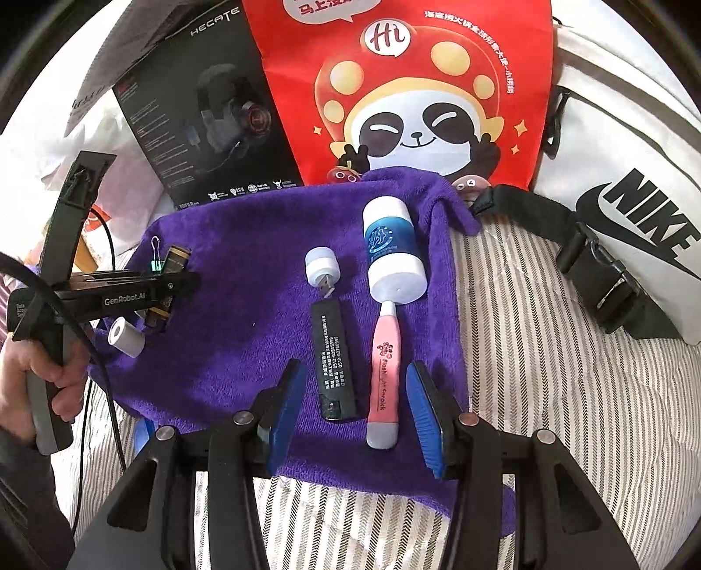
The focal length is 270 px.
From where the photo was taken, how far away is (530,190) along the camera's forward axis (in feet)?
0.671

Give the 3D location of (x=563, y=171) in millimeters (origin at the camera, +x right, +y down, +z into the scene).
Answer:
(178, -109, 161)

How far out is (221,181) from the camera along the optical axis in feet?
0.888

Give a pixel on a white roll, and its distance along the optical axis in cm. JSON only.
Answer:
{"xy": [125, 336], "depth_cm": 17.6}

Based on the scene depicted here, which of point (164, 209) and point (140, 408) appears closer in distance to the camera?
point (140, 408)

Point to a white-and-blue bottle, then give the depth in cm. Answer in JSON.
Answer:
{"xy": [390, 246], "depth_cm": 16.0}

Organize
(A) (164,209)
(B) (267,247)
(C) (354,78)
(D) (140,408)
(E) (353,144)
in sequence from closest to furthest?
(D) (140,408) < (C) (354,78) < (E) (353,144) < (B) (267,247) < (A) (164,209)

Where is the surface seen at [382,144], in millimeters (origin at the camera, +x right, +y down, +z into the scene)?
(22, -126, 194)

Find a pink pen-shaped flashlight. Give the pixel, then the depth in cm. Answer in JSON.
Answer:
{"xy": [386, 364], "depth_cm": 14.4}

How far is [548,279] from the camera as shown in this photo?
6.76 inches

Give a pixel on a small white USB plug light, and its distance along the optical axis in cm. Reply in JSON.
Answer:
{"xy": [322, 270], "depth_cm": 17.9}

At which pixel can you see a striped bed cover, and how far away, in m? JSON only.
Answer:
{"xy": [548, 373], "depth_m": 0.135}

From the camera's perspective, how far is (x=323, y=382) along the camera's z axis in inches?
5.74

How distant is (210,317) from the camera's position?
0.657ft

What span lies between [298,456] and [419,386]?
83mm

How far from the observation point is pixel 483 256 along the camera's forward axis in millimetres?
194

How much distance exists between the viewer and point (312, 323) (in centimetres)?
16.8

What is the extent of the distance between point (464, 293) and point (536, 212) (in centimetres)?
10.6

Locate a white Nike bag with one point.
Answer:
(635, 184)

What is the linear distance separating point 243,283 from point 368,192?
128 mm

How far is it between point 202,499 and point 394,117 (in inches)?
12.29

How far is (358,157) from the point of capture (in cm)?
20.9

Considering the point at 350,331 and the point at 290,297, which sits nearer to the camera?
the point at 350,331
